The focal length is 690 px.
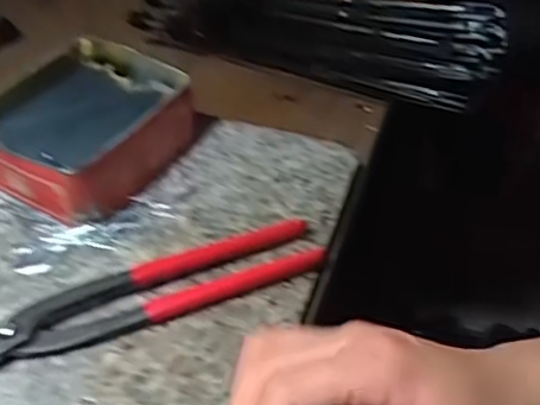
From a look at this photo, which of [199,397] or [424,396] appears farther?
[199,397]

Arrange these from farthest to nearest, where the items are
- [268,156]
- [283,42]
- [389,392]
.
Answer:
[283,42] > [268,156] > [389,392]

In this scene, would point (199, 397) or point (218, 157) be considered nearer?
point (199, 397)

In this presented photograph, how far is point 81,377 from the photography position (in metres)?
0.356

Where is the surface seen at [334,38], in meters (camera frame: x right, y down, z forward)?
(0.054, -0.138, 0.581)

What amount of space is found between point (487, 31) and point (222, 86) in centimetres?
22.6

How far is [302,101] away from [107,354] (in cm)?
29.3

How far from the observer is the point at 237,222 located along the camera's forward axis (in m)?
0.435

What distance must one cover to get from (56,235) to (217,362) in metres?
0.134

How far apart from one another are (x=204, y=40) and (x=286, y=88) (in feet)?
0.300

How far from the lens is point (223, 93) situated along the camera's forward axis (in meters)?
0.603

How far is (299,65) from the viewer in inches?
23.16

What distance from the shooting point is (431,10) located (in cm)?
57.7

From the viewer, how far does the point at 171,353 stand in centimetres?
36.9

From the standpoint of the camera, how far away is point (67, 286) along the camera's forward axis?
39.6 centimetres

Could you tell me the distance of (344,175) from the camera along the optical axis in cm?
46.6

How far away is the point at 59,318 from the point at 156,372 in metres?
0.065

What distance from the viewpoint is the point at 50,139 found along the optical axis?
0.443 meters

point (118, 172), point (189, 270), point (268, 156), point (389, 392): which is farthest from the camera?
point (268, 156)

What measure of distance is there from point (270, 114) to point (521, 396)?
0.367m

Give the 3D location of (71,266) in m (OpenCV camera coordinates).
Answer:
(-0.116, 0.038, 0.408)

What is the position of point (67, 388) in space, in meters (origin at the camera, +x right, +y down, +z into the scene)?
(-0.103, 0.094, 0.351)

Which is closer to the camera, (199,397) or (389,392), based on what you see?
(389,392)
